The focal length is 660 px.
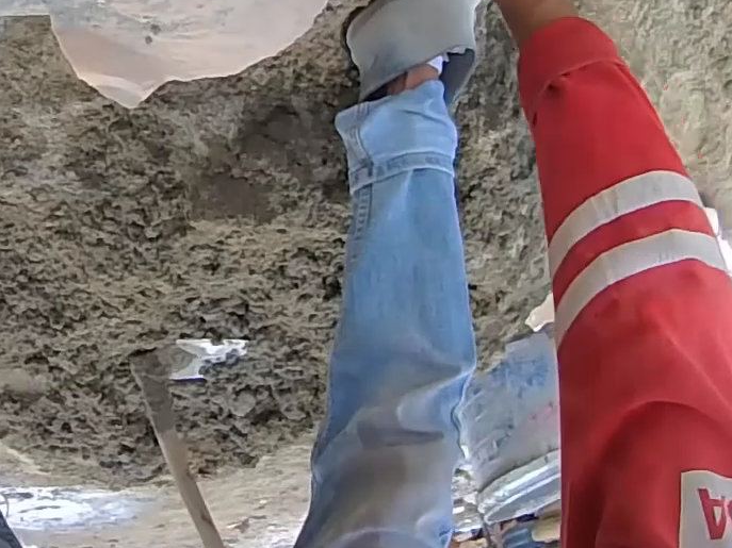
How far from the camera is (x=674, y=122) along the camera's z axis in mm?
1129

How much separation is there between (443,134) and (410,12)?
13.0 cm

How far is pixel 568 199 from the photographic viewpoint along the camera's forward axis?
0.34 m

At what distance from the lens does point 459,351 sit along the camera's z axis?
0.54 m

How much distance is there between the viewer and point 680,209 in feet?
1.01

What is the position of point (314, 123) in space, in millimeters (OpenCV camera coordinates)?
(-57, -172, 743)

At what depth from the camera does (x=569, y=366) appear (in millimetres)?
314

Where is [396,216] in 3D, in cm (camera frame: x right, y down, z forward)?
(2.7, -4.9, 57.8)

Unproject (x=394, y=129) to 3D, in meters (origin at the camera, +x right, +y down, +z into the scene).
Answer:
(0.030, -0.130, 0.601)

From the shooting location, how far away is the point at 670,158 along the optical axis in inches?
12.78

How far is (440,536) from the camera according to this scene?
1.633ft

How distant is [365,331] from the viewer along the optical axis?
0.55 meters

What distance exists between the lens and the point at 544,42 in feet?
1.19
